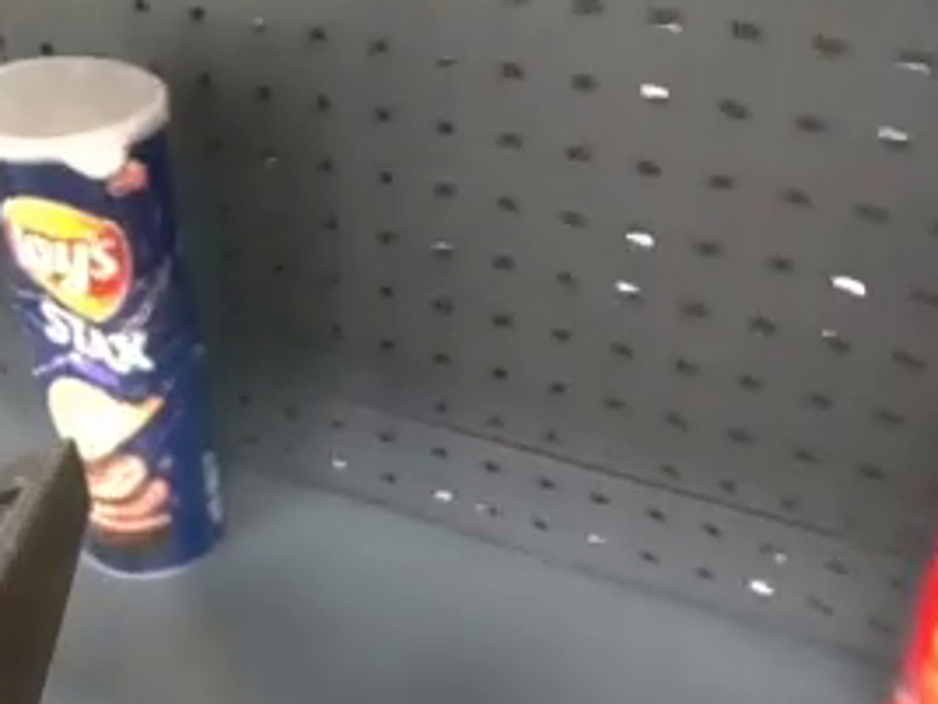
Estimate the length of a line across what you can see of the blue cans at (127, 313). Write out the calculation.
True size ≈ 21.2 cm
Edge pixels: (46, 57), (203, 551)
Size in pixels = sqrt((203 - 46)^2 + (551 - 57)^2) = 518 px
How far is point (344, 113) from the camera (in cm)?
43.3
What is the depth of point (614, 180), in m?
0.406
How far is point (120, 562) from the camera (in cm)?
51.0
